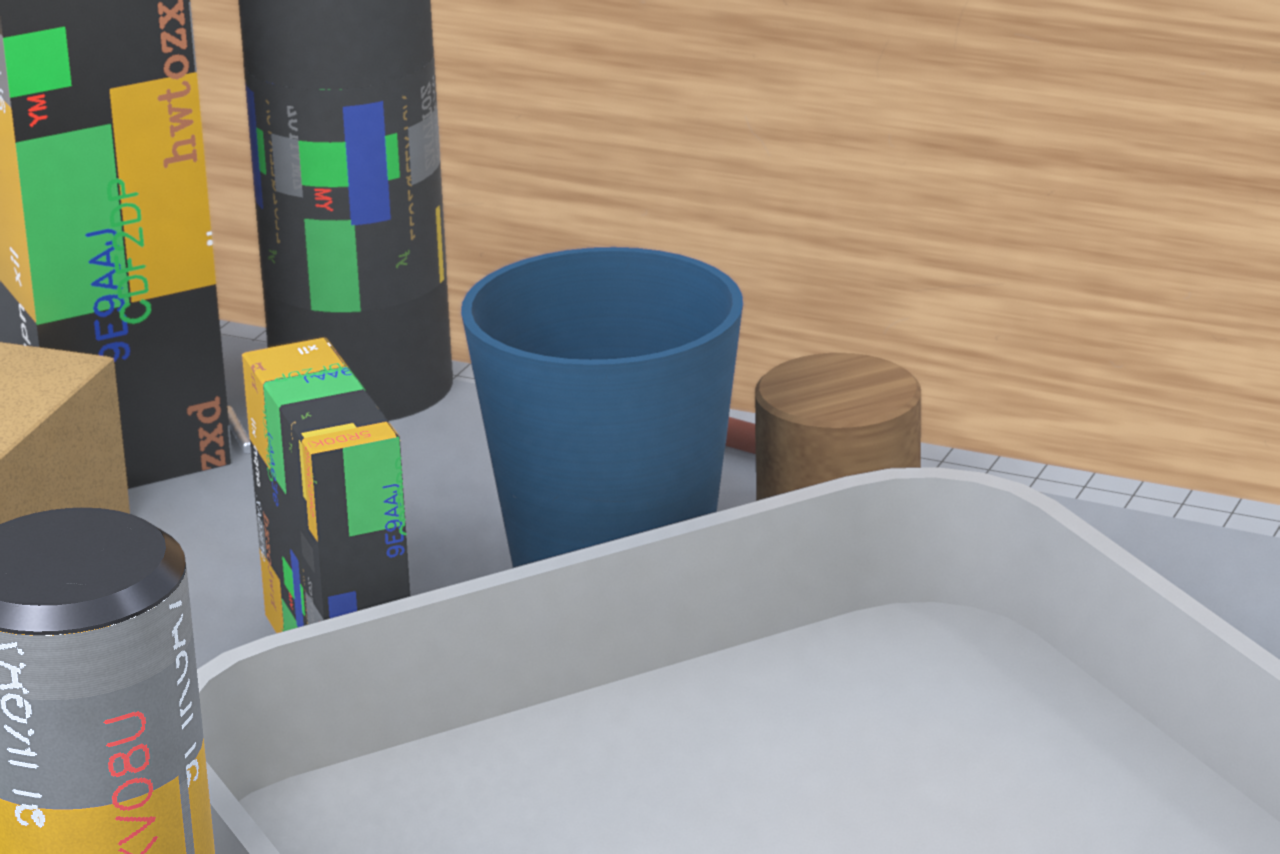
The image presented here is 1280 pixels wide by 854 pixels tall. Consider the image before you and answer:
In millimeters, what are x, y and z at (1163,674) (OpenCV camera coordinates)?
(139, 66, 923)

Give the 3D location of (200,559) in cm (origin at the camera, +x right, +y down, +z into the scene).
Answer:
(-13.1, 4.0, 103.9)

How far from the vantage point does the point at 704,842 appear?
889 millimetres

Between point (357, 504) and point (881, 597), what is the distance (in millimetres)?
163

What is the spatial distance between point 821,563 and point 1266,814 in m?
0.153

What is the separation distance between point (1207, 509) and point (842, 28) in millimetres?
449

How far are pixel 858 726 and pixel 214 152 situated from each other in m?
0.752

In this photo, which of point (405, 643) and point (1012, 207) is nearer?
point (405, 643)

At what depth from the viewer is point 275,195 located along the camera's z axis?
1090 millimetres

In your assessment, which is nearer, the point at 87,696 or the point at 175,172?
the point at 87,696

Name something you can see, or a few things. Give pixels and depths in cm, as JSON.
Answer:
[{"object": "cup", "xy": [602, 416], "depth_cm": 95.1}]

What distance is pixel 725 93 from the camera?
148.4 centimetres

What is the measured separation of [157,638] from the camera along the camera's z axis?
2.474 ft

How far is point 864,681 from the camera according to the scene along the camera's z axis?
0.958 m

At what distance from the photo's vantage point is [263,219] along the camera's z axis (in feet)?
3.613

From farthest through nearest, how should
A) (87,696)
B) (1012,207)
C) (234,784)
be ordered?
(1012,207) > (234,784) > (87,696)

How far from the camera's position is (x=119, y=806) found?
763 mm

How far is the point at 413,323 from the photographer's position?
110.9 cm
